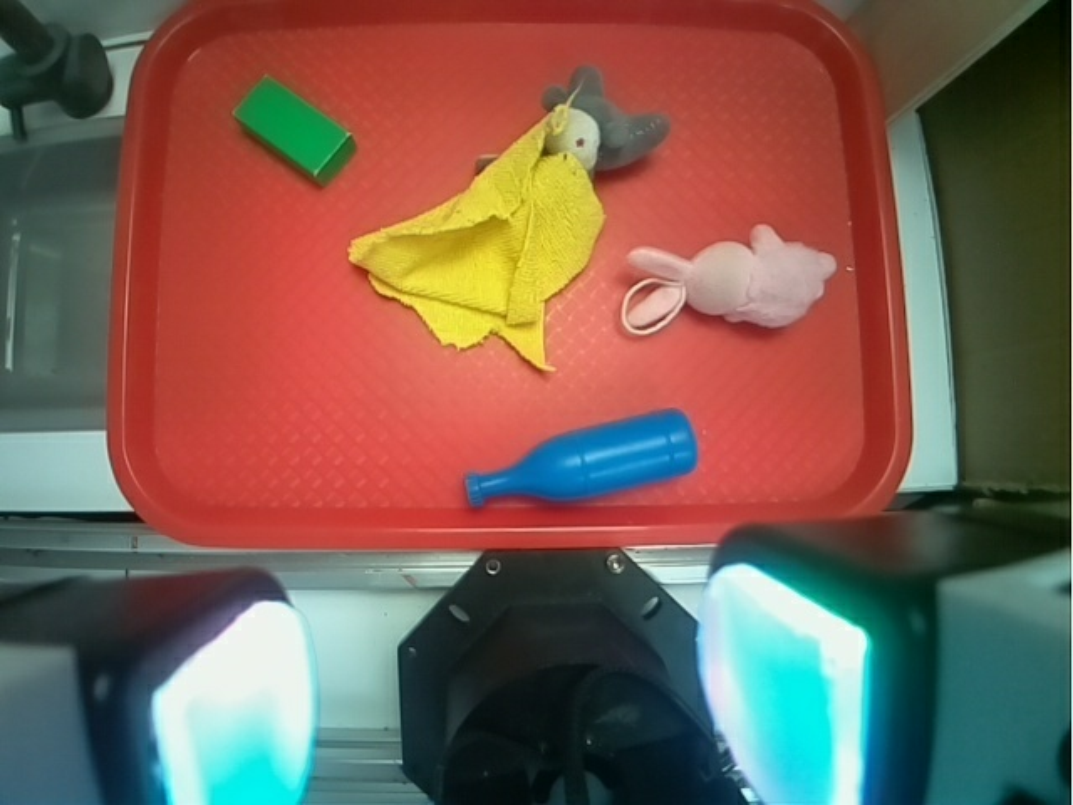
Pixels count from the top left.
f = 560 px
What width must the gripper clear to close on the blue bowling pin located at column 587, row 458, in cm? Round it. 3 centimetres, roughly.
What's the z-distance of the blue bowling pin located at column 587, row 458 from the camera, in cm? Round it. Somewhere near 26 centimetres.
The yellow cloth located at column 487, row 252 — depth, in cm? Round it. Its depth is about 27 centimetres.
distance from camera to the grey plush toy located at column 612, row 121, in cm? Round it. Maybe 25 centimetres.
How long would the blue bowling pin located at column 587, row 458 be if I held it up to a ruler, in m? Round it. It comes to about 0.11 metres.
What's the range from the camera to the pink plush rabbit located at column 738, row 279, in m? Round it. 0.26 metres.
